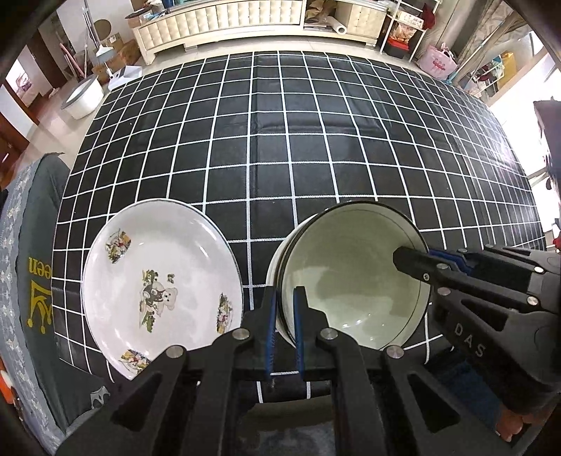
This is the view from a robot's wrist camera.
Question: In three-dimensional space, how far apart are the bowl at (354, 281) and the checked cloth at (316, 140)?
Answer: 7.6 inches

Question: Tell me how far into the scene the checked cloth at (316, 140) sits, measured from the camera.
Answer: 10.3 inches

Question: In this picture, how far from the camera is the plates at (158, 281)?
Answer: 7.2 inches

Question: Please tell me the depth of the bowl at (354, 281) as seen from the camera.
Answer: 6.0 inches

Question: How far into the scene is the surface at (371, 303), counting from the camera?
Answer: 5.8 inches

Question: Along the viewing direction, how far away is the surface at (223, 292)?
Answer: 6.9 inches

